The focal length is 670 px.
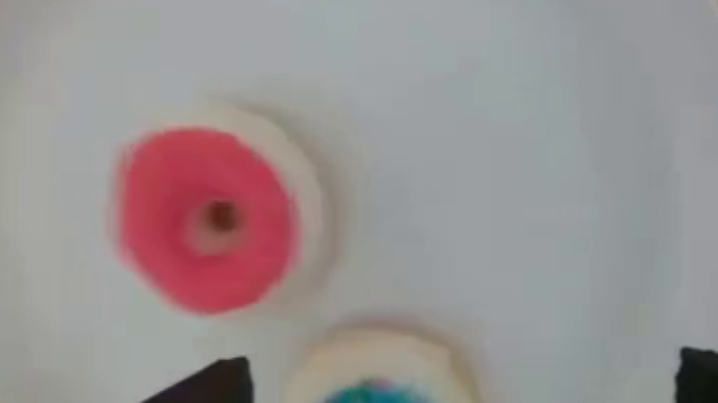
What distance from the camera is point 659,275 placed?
0.15m

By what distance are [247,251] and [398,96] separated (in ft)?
0.17

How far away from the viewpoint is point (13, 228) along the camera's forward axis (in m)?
0.17

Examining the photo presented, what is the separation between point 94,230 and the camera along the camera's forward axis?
17.4 centimetres

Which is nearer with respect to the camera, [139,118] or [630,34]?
[630,34]

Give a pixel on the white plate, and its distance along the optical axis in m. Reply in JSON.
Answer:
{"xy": [638, 143], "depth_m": 0.152}

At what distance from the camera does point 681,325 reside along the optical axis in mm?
149

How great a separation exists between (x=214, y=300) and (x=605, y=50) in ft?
0.35

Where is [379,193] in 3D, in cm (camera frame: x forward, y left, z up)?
(16.5, -0.5, 0.2)

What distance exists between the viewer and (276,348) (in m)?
0.17

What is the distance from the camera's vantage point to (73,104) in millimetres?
172

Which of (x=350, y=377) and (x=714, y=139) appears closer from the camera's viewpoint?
(x=714, y=139)

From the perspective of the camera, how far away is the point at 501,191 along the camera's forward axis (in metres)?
0.16

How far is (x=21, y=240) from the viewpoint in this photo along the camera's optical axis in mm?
175

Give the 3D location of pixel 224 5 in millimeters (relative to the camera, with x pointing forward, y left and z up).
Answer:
(163, 31, 46)

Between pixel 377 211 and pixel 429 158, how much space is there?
1.8cm
